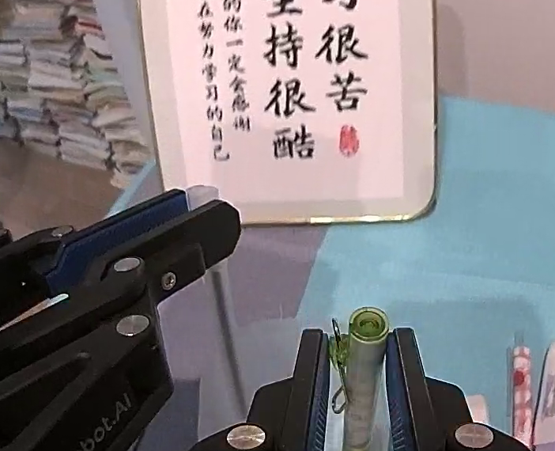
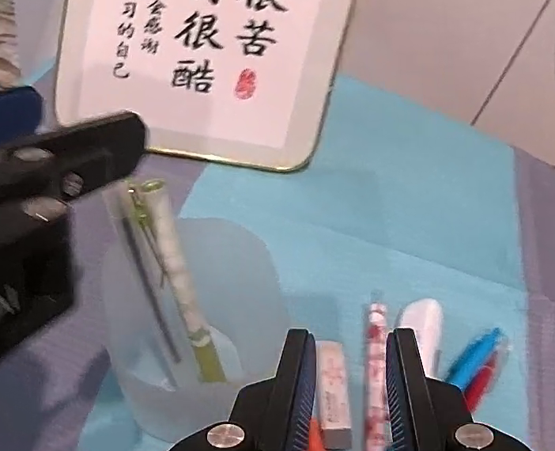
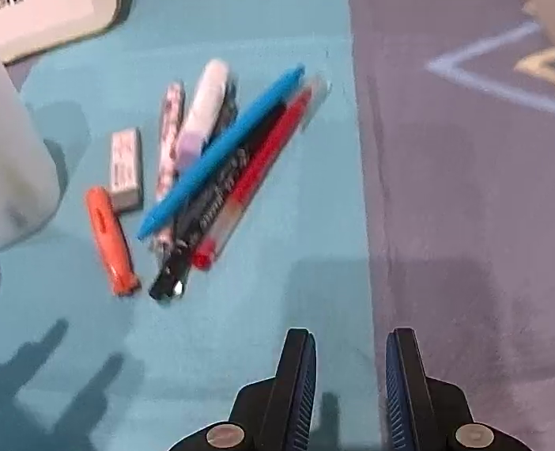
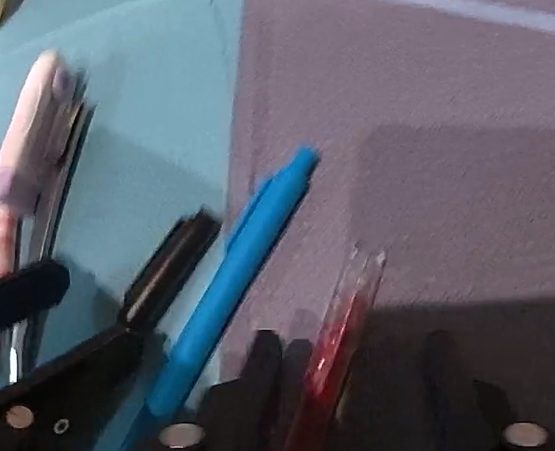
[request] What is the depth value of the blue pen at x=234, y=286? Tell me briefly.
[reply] Somewhere near 15 centimeters.
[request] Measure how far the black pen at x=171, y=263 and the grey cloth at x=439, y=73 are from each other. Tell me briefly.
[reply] Just about 11 centimeters.
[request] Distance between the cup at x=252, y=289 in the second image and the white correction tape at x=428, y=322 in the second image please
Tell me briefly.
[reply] They're about 13 centimeters apart.
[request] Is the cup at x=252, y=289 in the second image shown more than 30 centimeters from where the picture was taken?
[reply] no
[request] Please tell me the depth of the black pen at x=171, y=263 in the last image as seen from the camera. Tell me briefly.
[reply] 16 centimeters from the camera.
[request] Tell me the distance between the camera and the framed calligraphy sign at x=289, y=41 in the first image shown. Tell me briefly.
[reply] Roughly 29 centimeters.
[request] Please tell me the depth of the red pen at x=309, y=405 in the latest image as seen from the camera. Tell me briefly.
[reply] It's about 13 centimeters away.
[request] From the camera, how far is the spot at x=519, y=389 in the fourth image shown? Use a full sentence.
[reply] The camera is 12 centimeters from the spot at x=519, y=389 in the fourth image shown.
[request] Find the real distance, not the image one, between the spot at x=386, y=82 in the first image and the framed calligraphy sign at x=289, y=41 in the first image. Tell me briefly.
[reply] Around 7 centimeters.
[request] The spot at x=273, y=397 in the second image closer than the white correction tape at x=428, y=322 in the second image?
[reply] yes
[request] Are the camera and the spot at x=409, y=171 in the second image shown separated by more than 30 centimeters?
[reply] yes
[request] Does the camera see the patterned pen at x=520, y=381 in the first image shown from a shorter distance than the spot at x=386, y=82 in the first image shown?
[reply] yes
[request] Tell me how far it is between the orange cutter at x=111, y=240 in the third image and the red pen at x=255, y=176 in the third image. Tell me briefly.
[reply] I get 8 centimeters.
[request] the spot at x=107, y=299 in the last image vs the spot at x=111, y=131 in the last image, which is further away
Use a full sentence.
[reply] The spot at x=111, y=131 in the last image is more distant.
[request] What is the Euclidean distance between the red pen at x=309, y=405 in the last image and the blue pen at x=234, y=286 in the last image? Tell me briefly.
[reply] 4 centimeters or so.
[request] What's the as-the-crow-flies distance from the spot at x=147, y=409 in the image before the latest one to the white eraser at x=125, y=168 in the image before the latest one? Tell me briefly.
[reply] It comes to 13 centimeters.
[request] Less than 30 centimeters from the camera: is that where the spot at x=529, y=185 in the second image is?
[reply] no
